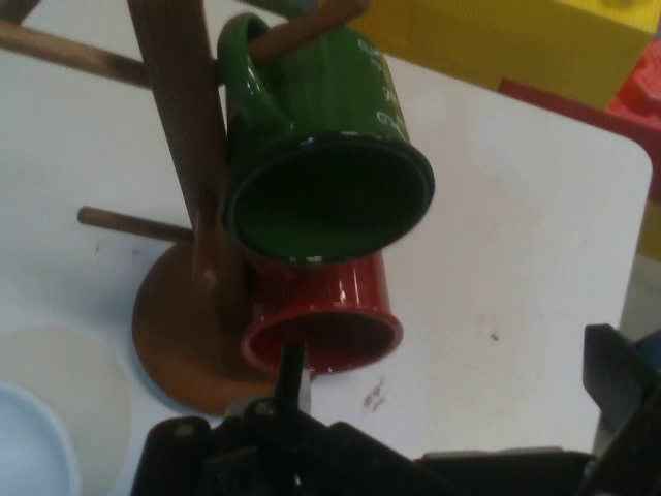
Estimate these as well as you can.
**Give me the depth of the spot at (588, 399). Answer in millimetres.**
Around 446mm.

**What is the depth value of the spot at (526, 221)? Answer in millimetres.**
Around 511mm.

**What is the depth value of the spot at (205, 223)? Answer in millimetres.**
Around 278mm.

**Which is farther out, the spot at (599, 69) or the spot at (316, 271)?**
The spot at (599, 69).

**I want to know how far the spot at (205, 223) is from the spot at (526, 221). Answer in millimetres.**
Around 318mm.

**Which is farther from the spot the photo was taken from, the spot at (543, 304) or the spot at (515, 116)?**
The spot at (515, 116).

